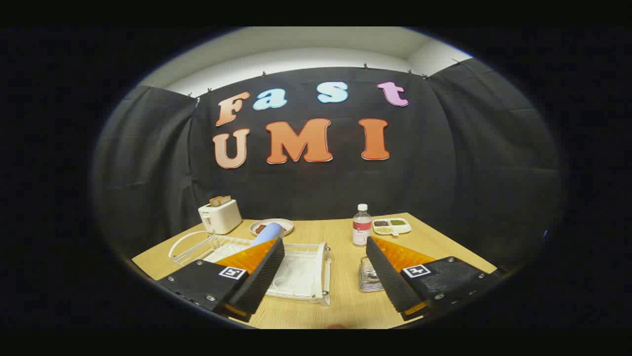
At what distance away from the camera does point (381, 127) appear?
0.742 metres

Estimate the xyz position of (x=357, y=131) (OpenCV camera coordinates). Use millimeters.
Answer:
(191, -306, 754)

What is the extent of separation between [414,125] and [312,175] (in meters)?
0.645

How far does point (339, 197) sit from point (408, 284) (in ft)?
2.436

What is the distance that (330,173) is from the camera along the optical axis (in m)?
0.789

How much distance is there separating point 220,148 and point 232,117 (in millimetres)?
224

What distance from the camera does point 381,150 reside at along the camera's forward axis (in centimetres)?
75.7

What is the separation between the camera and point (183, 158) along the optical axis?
79.0cm

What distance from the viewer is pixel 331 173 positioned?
2.588 feet

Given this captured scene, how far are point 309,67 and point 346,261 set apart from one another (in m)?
1.116

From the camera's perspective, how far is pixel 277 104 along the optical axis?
0.765 meters

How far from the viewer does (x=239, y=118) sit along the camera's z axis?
2.590 feet

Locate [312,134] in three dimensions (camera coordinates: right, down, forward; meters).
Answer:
(-0.036, -0.288, 0.771)

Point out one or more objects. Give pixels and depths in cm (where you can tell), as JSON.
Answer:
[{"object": "table", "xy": [341, 306]}, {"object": "round dish", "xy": [286, 226]}, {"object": "small wire basket", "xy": [367, 277]}, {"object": "white divided tray", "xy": [392, 226], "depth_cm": 59.8}, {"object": "white dish rack", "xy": [300, 277], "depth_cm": 34.6}, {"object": "clear bottle", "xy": [362, 224]}]

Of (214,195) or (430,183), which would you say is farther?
(214,195)

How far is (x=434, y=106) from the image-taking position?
68.9 cm

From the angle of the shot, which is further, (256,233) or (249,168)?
(249,168)

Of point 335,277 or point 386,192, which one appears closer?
point 335,277
